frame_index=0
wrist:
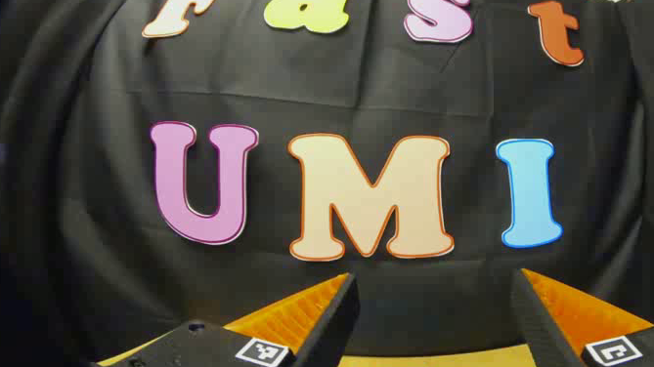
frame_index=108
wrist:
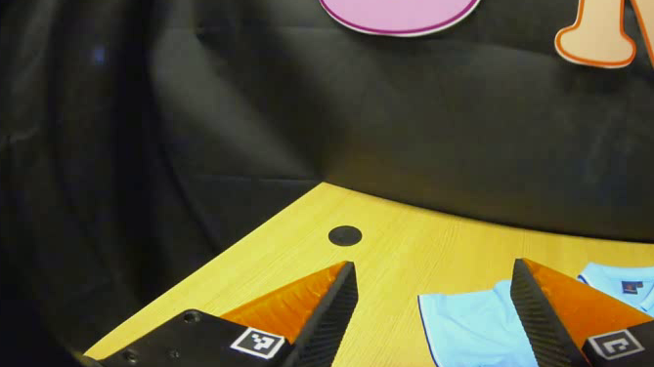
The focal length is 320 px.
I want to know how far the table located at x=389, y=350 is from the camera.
about 0.292 m

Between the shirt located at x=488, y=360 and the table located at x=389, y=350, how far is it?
about 0.104 m

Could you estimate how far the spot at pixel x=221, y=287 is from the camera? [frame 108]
about 0.395 m

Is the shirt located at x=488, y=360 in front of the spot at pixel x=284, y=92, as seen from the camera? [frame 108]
yes

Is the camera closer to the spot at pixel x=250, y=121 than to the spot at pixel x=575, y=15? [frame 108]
no

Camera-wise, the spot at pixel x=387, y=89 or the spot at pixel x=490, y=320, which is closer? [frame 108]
the spot at pixel x=490, y=320

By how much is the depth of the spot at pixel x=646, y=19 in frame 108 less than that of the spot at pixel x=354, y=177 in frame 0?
0.465 m

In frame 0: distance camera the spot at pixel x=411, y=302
about 0.615 m

